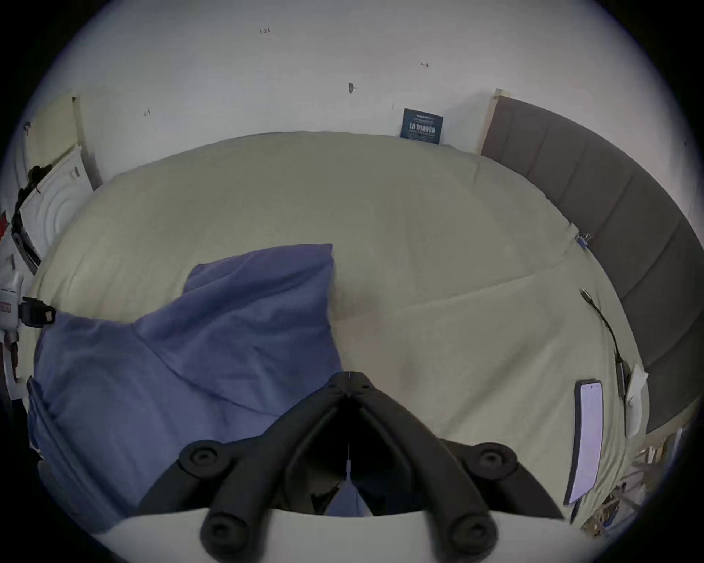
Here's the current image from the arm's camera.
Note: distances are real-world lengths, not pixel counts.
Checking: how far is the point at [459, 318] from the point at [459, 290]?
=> 1.3 inches
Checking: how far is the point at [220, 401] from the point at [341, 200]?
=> 10.8 inches
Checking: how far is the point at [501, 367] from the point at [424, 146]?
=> 27.0 inches
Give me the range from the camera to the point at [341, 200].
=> 11.1 inches
